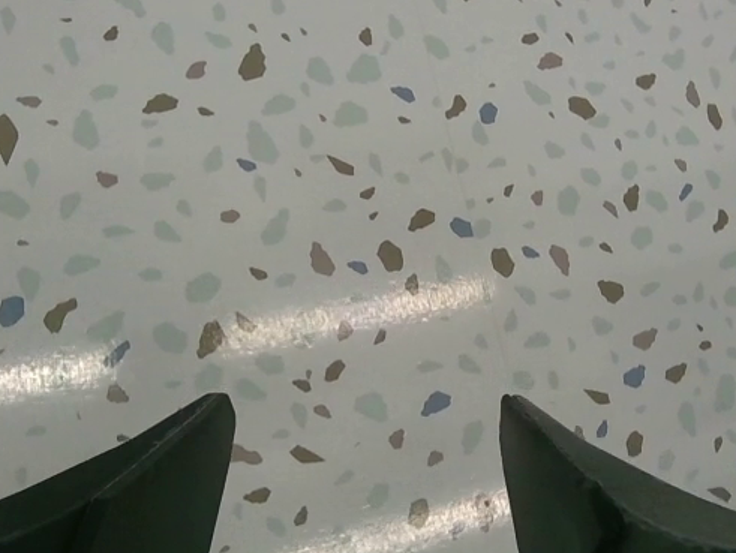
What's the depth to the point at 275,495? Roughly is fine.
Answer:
30 cm
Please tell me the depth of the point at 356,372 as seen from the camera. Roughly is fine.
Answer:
32 cm
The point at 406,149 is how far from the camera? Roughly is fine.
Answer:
36 cm
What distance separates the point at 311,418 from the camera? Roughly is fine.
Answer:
31 cm
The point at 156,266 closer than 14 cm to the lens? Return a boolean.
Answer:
false
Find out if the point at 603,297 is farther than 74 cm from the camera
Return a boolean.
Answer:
false
